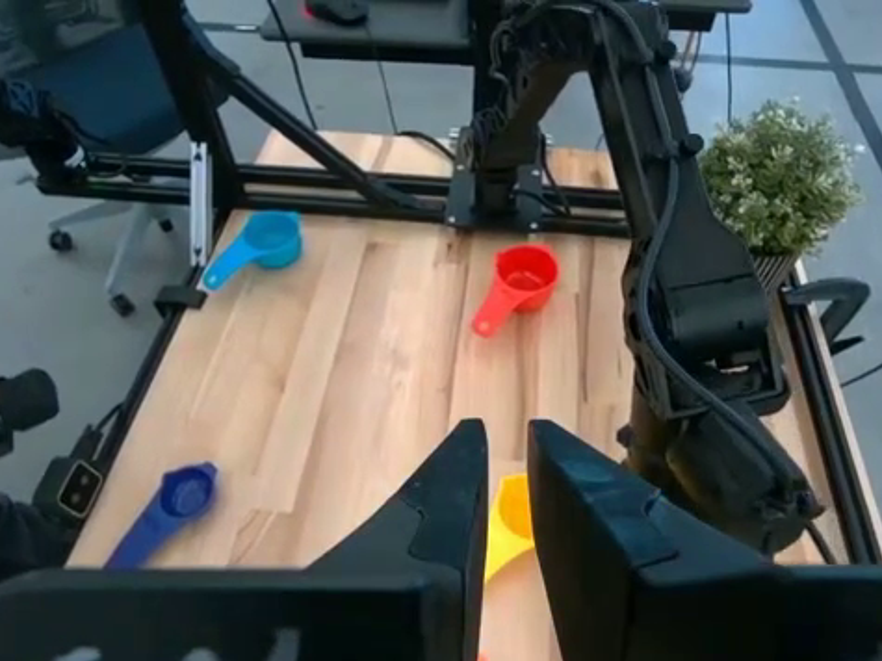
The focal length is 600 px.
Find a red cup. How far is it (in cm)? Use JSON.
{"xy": [524, 266], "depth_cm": 72.9}
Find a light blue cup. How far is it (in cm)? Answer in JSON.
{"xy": [268, 244], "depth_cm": 75.5}
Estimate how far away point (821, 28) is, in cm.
300.4
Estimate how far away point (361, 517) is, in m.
0.579
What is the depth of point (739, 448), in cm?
32.3
